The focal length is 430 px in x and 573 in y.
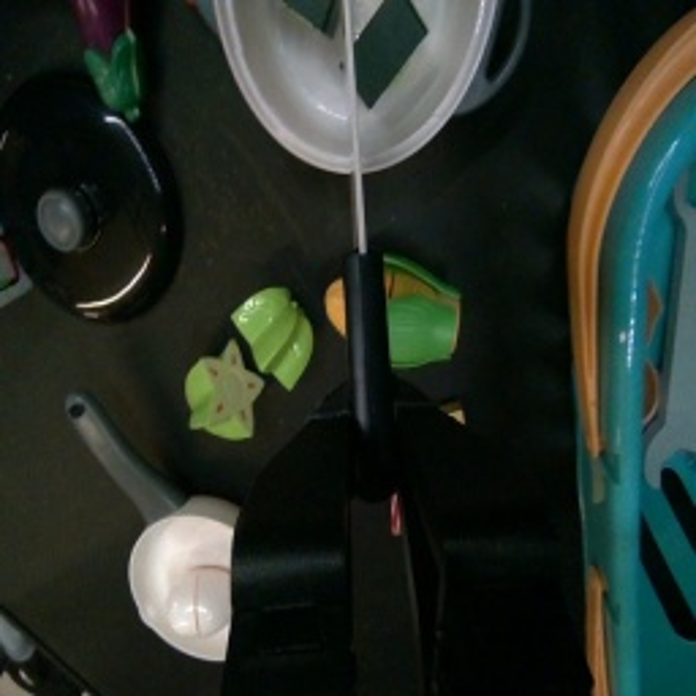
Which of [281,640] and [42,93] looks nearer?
[281,640]

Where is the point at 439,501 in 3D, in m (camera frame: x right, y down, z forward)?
(0.017, 0.021, 0.078)

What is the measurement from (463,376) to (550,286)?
6.8 centimetres

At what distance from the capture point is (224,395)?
266 mm

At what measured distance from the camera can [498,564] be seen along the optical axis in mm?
71

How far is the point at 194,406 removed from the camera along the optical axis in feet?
0.917

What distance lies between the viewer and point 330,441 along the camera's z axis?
9.9cm

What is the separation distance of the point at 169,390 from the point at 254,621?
260mm

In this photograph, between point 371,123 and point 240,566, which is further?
point 371,123

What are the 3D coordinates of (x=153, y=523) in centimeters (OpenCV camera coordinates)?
(-14.0, 9.4, 30.7)

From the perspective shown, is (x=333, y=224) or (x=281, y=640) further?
(x=333, y=224)

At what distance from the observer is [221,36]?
0.182 m

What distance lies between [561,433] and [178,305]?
0.270 m

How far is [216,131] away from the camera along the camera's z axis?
25.0cm

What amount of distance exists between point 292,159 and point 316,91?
0.038 metres

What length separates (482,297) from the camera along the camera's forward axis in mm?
269

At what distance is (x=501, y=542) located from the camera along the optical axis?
72 millimetres

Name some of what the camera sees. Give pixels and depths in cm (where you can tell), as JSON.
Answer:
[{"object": "round pot", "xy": [284, 131], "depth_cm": 19.4}, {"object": "black lid", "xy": [82, 218], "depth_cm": 24.1}, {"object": "cleaver", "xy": [357, 207]}]
